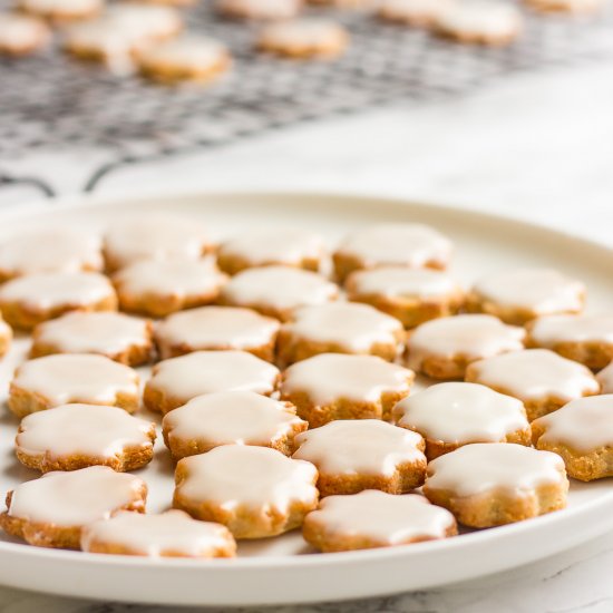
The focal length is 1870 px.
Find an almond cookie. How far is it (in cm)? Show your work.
Location: (158, 536)
Endpoints: (81, 533), (235, 542)
Size in the image = sqrt((235 - 81)^2 + (542 - 533)^2) = 154 px
True size ≈ 4.1 cm
Distance from the camera = focal length * true size / size in the image = 1870 * 4.1 / 154 = 49.8 cm
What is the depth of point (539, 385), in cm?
59.3
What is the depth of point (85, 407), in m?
0.570
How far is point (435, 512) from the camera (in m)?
0.513
